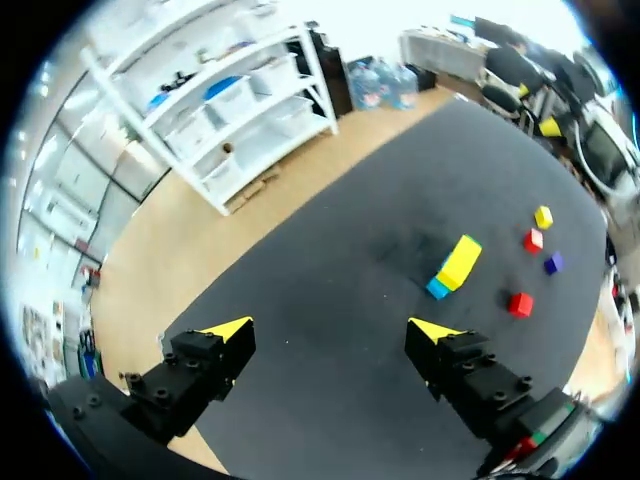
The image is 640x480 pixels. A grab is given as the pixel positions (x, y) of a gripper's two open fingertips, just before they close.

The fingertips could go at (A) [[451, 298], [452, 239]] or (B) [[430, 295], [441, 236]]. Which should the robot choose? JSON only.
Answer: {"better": "A", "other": "slips"}

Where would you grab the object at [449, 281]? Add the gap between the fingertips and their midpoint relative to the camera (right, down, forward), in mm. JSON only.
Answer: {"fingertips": [[440, 255], [469, 279]], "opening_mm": 53, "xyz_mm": [166, 30, 242]}

